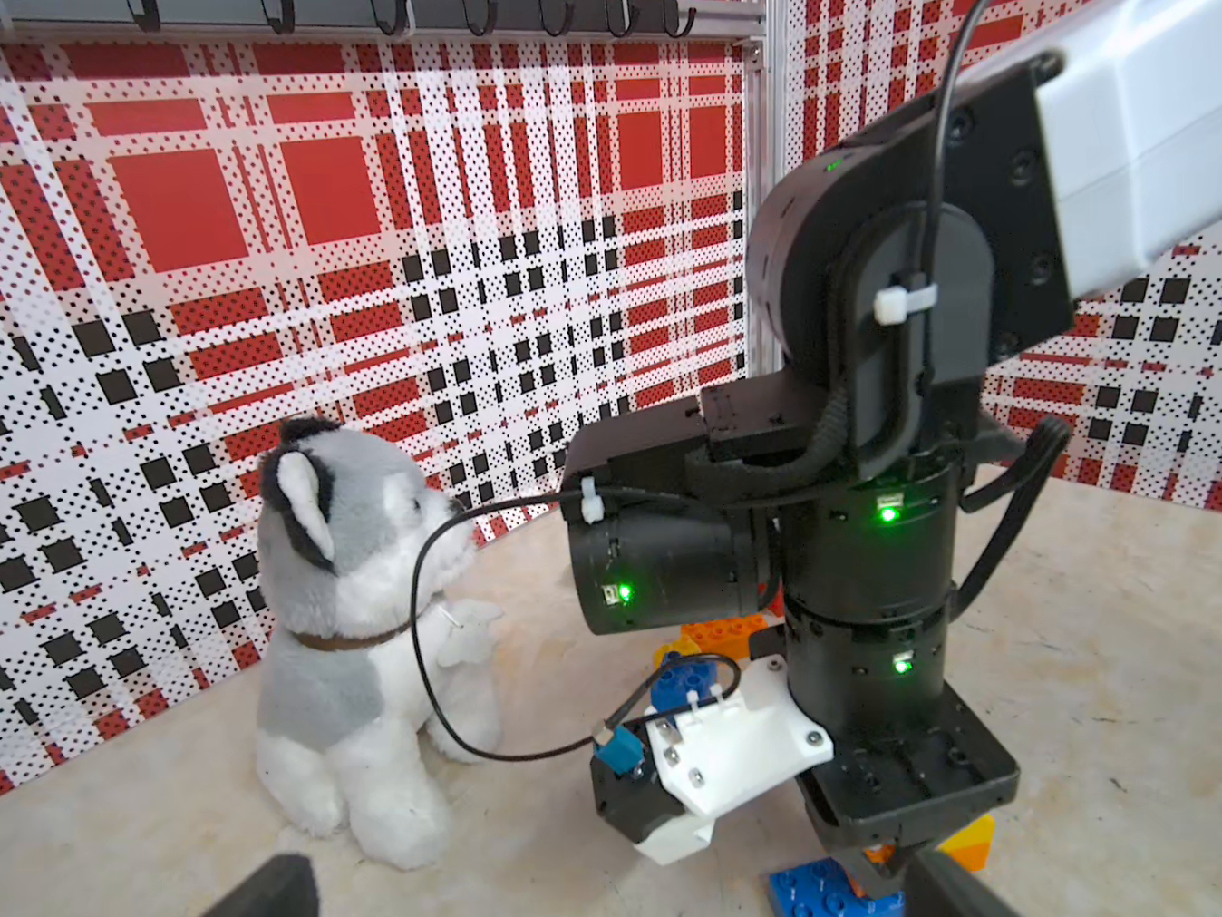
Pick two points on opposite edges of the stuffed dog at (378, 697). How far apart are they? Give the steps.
True size ~ 22.3 cm
Edge pixels: (377, 858), (382, 440)
Size in pixels = sqrt((382 - 377)**2 + (858 - 440)**2) = 418 px
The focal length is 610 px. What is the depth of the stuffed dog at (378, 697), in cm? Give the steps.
Depth = focal length * true size / size in pixels = 610 * 22.3 / 418 = 32.5 cm
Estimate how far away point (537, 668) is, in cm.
49.2
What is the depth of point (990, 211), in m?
0.143
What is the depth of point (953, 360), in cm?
15.2
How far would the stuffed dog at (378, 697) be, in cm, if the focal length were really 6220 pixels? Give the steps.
Depth = focal length * true size / size in pixels = 6220 * 22.3 / 418 = 331.8 cm
